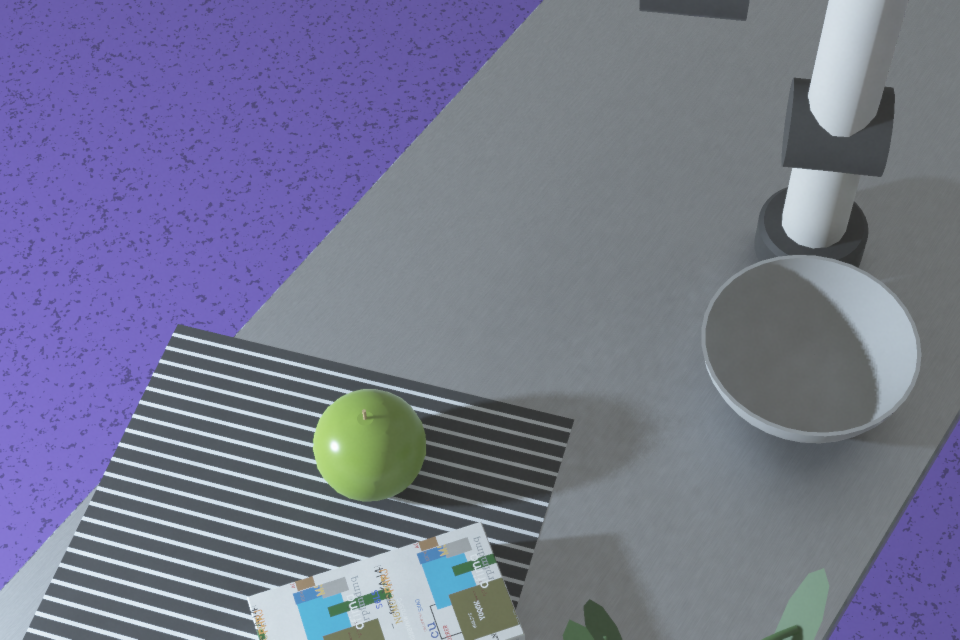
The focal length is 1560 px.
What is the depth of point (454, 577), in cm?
106.1
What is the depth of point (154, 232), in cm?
225.2
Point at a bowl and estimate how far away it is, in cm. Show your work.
Location: (810, 348)
Edges: (702, 349), (920, 349)
Size in the image = 920 - 702 = 218 px
True size ≈ 15.7 cm
Depth = focal length * true size / size in the image = 1560 * 15.7 / 218 = 112.3 cm
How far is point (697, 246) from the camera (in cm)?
126.1
